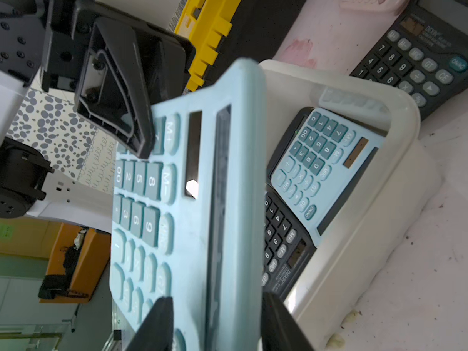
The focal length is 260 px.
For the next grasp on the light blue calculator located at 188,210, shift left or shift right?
left
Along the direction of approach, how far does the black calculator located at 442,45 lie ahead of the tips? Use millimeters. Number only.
231
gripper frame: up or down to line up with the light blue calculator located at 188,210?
up
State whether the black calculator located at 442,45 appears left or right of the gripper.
right
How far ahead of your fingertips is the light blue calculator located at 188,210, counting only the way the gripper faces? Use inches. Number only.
1.0
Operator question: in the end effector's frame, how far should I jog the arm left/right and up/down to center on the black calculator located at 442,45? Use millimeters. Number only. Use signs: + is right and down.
[236, -68]
